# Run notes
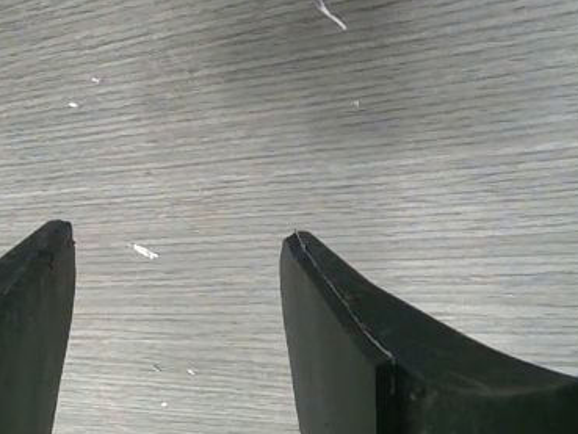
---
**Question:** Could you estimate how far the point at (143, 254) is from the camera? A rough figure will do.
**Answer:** 210 mm

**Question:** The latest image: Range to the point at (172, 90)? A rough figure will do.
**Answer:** 175 mm

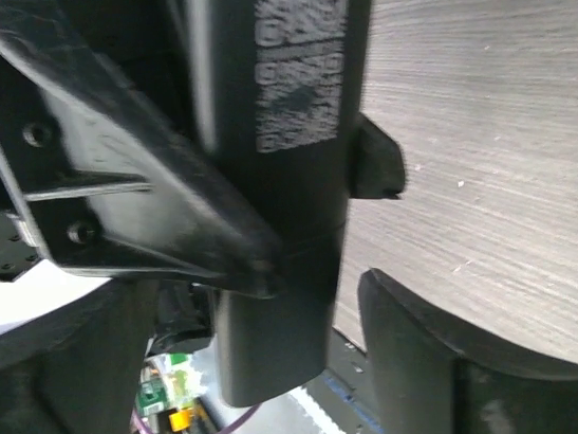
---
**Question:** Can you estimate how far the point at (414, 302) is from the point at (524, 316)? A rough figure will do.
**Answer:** 196 mm

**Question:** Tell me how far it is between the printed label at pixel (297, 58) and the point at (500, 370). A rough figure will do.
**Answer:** 65 mm

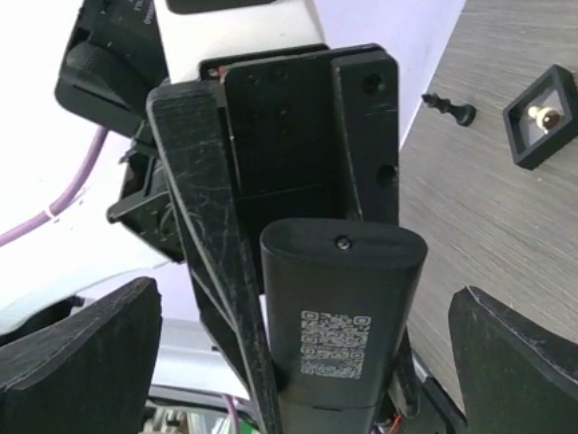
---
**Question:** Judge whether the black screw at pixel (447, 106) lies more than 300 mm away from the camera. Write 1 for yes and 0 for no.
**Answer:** 1

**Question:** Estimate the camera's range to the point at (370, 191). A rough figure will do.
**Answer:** 202 mm

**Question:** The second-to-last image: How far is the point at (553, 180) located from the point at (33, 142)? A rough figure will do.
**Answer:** 235 mm

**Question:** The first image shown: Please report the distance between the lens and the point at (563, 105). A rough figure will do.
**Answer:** 156 mm

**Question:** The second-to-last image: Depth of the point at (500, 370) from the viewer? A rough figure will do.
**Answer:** 62 mm

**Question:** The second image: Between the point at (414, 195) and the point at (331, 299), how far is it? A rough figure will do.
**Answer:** 205 mm

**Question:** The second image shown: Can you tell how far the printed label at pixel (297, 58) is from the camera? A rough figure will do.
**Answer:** 90 mm

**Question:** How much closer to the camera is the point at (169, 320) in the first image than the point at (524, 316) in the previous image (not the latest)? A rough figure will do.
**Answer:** 42 mm

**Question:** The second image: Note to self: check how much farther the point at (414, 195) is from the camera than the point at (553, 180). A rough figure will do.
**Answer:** 81 mm

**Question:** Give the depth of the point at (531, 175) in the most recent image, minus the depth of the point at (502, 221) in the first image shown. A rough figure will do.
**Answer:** 344 mm

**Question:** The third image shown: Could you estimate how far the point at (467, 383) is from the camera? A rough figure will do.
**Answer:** 127 mm

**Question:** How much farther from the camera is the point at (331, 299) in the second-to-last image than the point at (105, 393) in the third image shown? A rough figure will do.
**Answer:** 23 mm

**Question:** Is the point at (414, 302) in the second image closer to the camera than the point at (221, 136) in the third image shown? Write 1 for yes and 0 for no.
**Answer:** 1

